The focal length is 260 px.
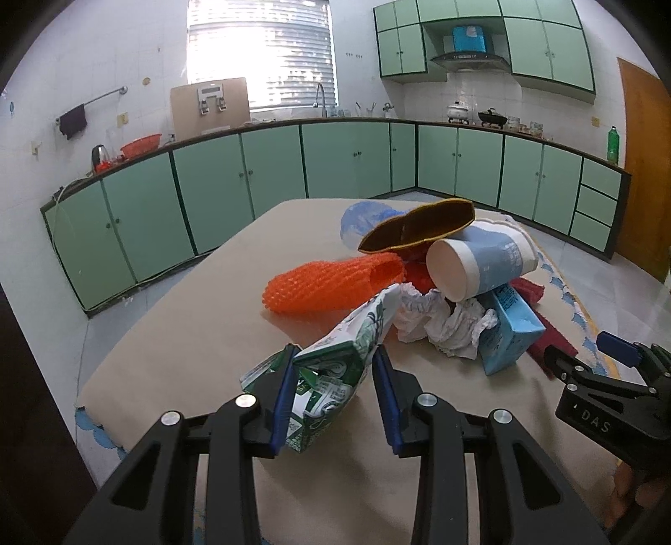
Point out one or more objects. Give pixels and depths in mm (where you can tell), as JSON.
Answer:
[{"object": "blue carton", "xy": [507, 331], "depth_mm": 149}, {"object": "orange foam net", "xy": [331, 281]}, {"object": "tipped white-and-blue paper cup", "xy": [482, 263], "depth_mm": 159}, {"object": "crushed green-and-white carton", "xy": [331, 377], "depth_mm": 101}]

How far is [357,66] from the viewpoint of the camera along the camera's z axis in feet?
6.472

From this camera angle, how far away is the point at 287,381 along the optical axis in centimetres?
8.6

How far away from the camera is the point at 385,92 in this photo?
2.315 meters

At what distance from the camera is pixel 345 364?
0.319ft

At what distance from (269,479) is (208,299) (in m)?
0.220

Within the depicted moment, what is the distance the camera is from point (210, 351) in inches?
8.36

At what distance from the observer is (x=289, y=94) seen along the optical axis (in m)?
1.789

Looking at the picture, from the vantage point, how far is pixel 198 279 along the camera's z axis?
32.4 centimetres

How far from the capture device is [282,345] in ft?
0.708

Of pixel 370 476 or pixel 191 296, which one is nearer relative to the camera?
pixel 370 476

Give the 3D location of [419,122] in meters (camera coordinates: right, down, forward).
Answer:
(0.831, -1.625, 2.099)

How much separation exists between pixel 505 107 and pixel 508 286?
278.0cm

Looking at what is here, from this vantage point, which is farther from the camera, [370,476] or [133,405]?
[133,405]

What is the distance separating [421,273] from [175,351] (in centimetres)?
23.9

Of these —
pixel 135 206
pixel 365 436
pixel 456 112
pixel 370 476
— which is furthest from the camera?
pixel 456 112

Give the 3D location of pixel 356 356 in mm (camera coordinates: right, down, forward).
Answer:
(8, 27, 94)

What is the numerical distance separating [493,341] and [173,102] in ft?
6.206
